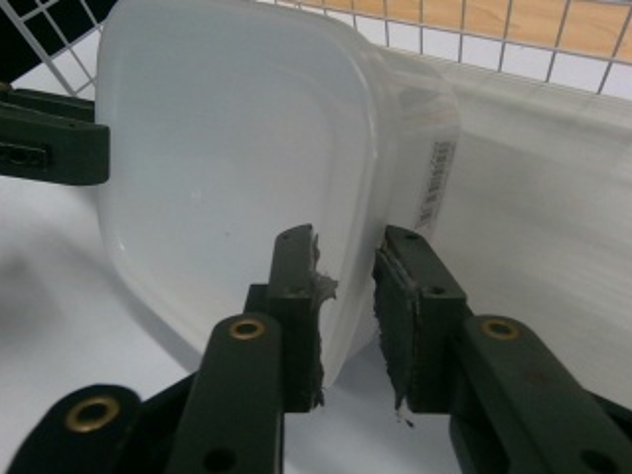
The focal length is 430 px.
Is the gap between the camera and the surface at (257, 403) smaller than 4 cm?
No

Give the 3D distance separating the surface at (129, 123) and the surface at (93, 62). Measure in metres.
Looks like 0.275 m.

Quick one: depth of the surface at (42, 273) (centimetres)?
I'd say 24.8 cm.

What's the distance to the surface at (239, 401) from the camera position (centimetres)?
5.3 cm or so.

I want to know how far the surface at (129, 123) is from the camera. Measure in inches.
Roughly 6.6 in.

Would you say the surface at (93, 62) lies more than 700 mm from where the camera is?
No

